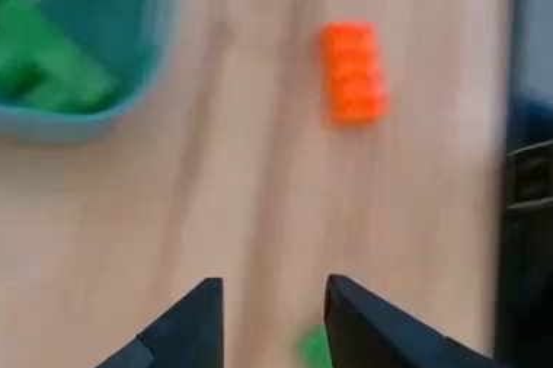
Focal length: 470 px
**Quick check: if the gripper pushes 6.8 centimetres straight ahead, do the fingertips go beyond the green block @ (312, 346)? (Y/N)**
N.

**Looking at this image, would you say the orange studded block @ (354, 82) sits more than 13 centimetres from the gripper's fingertips in a direct line? (Y/N)**
Y.

**To drag the green block @ (312, 346) across to the orange studded block @ (354, 82), does it go up or down in the image?**
Up.

**Seen in this image, does the gripper lie right or left of the green block @ (312, 346)?**
Left.

